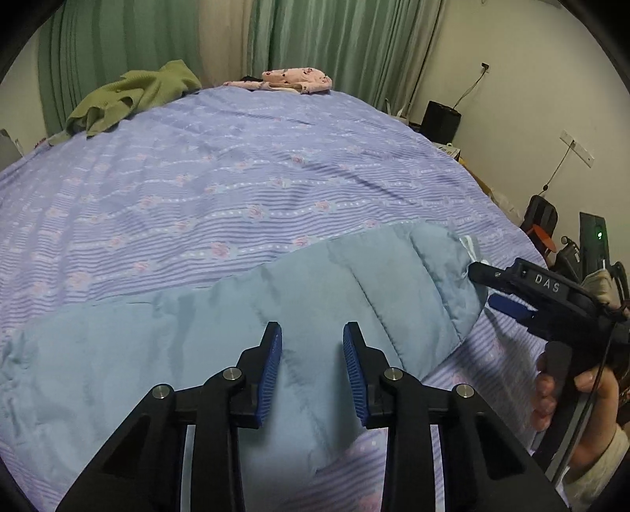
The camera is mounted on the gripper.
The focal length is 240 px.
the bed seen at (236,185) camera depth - 288 mm.
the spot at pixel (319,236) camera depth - 264 mm.
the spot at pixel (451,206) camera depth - 377 mm.
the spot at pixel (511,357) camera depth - 202 mm.
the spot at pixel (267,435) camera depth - 100 mm.
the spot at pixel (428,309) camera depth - 167 mm.
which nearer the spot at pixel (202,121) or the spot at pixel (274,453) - The spot at pixel (274,453).
